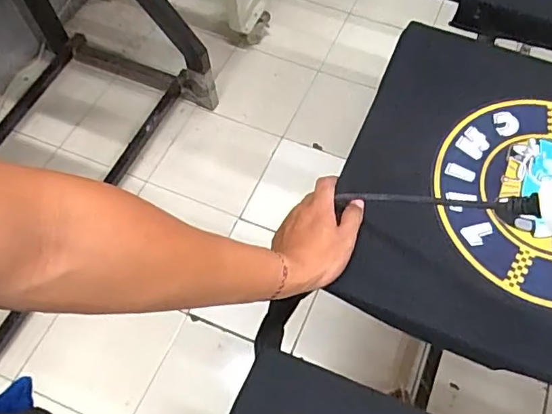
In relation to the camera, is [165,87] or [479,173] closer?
[479,173]

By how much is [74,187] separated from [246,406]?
276 millimetres

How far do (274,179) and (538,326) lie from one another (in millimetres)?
1205

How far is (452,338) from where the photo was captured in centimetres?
51.8

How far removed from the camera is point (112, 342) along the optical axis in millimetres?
1404

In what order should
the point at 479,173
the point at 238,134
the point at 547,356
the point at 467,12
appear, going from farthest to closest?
the point at 238,134 → the point at 467,12 → the point at 479,173 → the point at 547,356

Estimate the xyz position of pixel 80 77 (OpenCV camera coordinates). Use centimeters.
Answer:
(-71.6, -48.1, 199.0)

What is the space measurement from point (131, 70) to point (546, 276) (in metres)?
1.731

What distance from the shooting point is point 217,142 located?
1.777 meters

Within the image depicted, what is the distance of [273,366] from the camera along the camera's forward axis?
0.510m

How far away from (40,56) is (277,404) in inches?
74.77

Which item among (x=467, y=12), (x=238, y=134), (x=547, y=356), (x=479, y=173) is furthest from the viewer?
(x=238, y=134)

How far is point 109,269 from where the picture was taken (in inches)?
13.62

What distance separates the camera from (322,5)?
6.989ft

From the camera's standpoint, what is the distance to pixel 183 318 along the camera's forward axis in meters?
1.445

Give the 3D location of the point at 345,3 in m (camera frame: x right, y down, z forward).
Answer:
(0.282, -0.819, 2.075)

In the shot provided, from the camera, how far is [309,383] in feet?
1.643

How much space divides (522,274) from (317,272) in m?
0.219

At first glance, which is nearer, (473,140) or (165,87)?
(473,140)

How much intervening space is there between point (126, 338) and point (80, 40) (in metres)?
1.136

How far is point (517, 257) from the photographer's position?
541mm

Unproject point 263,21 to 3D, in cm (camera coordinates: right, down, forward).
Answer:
(-4.4, -71.9, 201.9)

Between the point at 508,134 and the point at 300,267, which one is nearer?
the point at 300,267
